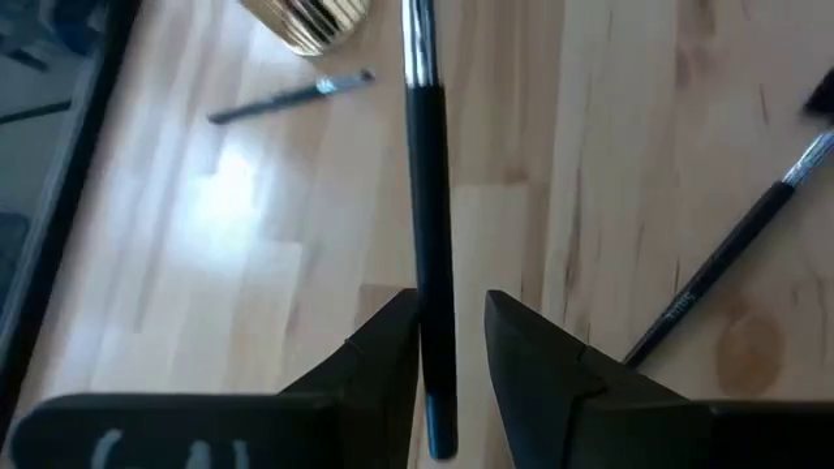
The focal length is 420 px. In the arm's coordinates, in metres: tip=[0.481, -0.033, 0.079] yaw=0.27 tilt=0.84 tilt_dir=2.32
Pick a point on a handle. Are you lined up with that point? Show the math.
Handle: pixel (774, 197)
Spot straight below the gripper: (458, 311)
Offset right in the picture ≈ 0.088 m
Offset up in the picture ≈ 0.040 m
Picture right, in the arm's axes = (cos(yaw), sin(yaw)) = (cos(0.27), sin(0.27)) = (0.964, 0.267)
Picture up, in the arm's axes = (-sin(yaw), cos(yaw)) = (-0.267, 0.964)
Move = offset right · picture right + offset up · picture up = 0.088 · (0.964, 0.267) + 0.040 · (-0.267, 0.964) = (0.074, 0.062) m
Target = tip + move = (0.481, -0.033) + (0.074, 0.062) = (0.555, 0.029) m
Length of the move = √(0.074² + 0.062²) = 0.097 m
Lined up (within 0.02 m)? 0.097 ≥ 0.02, so no
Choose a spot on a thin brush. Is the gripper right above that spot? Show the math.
Thin brush: pixel (658, 331)
Spot straight below the gripper: (458, 311)
Offset right in the picture ≈ 0.047 m
Offset up in the picture ≈ 0.001 m
Picture right, in the arm's axes = (cos(yaw), sin(yaw)) = (cos(0.27), sin(0.27)) = (0.964, 0.267)
Picture up, in the arm's axes = (-sin(yaw), cos(yaw)) = (-0.267, 0.964)
Move = offset right · picture right + offset up · picture up = 0.047 · (0.964, 0.267) + 0.001 · (-0.267, 0.964) = (0.045, 0.014) m
Target = tip + move = (0.481, -0.033) + (0.045, 0.014) = (0.526, -0.019) m
Length of the move = √(0.045² + 0.014²) = 0.047 m
Lined up (within 0.02 m)? 0.047 ≥ 0.02, so no
